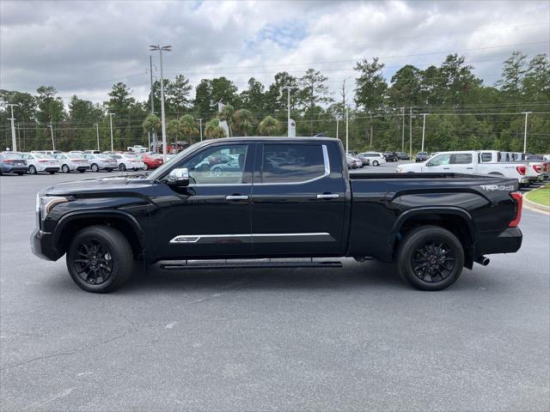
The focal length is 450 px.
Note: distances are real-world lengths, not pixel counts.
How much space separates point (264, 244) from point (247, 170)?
914mm

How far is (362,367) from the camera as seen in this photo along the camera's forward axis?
3615 mm

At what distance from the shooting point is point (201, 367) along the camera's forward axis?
3.59 meters

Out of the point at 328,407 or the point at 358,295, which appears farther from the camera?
the point at 358,295

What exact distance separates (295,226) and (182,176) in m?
1.44

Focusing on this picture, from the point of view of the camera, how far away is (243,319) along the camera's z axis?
15.2 feet

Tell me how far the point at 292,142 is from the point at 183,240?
70.3 inches

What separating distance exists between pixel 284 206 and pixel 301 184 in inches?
13.2

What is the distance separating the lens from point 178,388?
328 centimetres

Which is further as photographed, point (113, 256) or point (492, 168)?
point (492, 168)

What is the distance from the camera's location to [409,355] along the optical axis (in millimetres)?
3832

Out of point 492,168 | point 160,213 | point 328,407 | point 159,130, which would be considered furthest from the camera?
point 159,130

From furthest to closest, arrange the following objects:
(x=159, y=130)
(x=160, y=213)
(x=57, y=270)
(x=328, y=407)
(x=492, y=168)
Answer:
(x=159, y=130)
(x=492, y=168)
(x=57, y=270)
(x=160, y=213)
(x=328, y=407)

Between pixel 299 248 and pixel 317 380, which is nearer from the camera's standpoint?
pixel 317 380

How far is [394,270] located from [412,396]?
353 centimetres

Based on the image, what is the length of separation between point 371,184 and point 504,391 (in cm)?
279

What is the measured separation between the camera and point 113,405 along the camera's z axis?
307 centimetres

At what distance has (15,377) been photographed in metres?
3.47

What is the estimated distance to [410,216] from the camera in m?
5.48

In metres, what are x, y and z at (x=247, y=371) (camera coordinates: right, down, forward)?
(-0.21, 1.30, 3.55)

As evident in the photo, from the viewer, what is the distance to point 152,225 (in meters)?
5.34

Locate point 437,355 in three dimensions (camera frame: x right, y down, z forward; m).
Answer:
(1.38, 1.27, 3.83)

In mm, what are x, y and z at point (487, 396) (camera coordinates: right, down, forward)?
(1501, 1349, 3195)
